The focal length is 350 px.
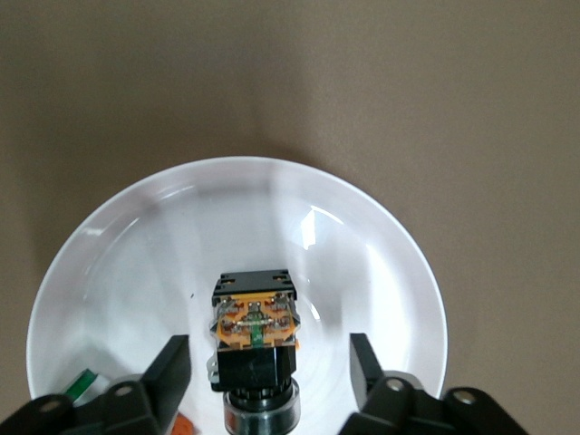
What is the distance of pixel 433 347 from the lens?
0.17 metres

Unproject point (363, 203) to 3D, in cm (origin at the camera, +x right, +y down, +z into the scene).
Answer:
(3.1, -0.7, 15.1)

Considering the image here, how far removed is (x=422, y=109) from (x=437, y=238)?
0.06m

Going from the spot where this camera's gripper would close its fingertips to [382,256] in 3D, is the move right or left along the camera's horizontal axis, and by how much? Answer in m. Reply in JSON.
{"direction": "right", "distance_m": 0.053}

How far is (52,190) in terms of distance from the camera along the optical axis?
6.03 inches

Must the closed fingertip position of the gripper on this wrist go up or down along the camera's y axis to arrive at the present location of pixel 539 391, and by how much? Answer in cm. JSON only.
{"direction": "down", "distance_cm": 3.5}

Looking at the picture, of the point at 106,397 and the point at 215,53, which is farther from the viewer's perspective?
the point at 215,53

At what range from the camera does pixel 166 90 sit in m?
0.15

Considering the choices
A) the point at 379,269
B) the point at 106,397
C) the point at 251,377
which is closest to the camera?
the point at 106,397

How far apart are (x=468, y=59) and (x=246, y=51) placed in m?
0.10

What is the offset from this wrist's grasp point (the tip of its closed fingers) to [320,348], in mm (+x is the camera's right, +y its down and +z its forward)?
(25, 4, 8)

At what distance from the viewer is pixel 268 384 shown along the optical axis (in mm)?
142

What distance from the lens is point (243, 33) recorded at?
0.15 meters

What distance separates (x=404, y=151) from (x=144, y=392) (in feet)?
0.46

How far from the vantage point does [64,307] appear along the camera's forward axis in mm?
153

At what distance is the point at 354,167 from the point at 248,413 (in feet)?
0.38

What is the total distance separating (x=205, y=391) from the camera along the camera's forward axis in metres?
0.17

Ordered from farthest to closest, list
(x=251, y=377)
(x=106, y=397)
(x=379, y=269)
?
(x=379, y=269) > (x=251, y=377) > (x=106, y=397)

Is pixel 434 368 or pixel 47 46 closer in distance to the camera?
pixel 47 46

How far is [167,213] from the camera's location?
6.08 inches

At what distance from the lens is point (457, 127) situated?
0.535 ft

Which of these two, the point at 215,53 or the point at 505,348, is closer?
the point at 215,53

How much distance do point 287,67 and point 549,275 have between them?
16.7 cm

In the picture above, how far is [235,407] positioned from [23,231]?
0.12m

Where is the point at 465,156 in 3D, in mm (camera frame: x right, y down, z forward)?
(82, -30, 166)

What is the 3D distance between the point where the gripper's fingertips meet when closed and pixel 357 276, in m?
0.05

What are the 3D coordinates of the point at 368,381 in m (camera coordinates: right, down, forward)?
(0.026, 0.055, 0.117)
